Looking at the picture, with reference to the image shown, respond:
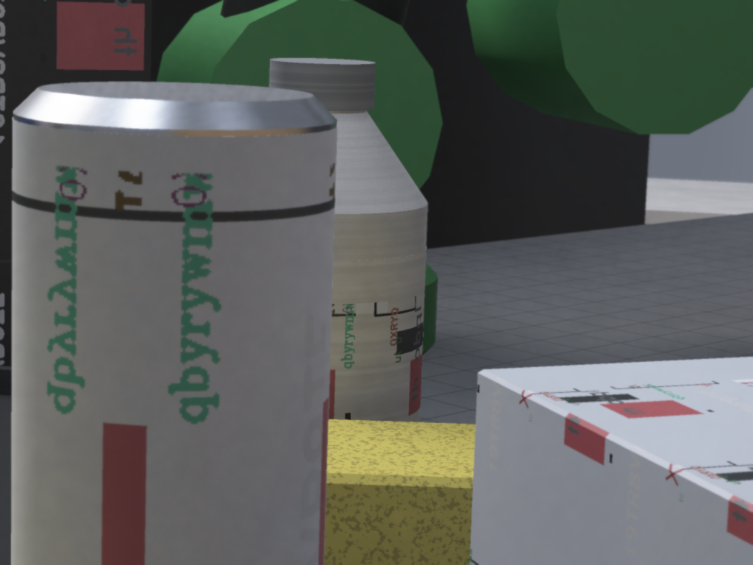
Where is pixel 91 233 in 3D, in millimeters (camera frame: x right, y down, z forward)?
(-44, -7, 296)

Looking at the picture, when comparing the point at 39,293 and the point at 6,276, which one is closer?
the point at 39,293

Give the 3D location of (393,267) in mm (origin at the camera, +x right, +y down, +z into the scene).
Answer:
(5, -4, 534)

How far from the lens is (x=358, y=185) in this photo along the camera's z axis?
20.86 inches

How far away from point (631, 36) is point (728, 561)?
476 millimetres

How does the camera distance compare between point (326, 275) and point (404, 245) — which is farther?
point (404, 245)

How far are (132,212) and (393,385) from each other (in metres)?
0.254

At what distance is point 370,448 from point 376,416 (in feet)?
0.195

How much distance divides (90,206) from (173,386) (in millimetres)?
30

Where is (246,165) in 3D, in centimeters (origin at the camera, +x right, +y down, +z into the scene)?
(-2.0, -1.8, 29.6)

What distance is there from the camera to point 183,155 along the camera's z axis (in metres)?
0.292

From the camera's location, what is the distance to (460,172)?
1.402 m

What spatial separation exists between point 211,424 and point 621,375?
0.112 m

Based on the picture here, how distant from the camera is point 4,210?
69.2 cm

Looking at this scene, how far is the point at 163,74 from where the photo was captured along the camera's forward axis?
2.661 feet

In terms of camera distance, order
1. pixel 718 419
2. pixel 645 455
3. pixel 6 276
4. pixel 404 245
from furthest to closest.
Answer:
pixel 6 276 → pixel 404 245 → pixel 718 419 → pixel 645 455

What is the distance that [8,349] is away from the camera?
0.700m

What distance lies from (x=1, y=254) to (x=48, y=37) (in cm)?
8.0

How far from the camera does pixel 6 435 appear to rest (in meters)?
0.618

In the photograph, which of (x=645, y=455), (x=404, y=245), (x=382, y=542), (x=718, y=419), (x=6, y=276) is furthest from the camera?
(x=6, y=276)

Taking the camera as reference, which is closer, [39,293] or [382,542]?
[39,293]

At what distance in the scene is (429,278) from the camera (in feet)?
2.567

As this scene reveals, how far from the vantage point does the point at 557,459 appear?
0.353 meters
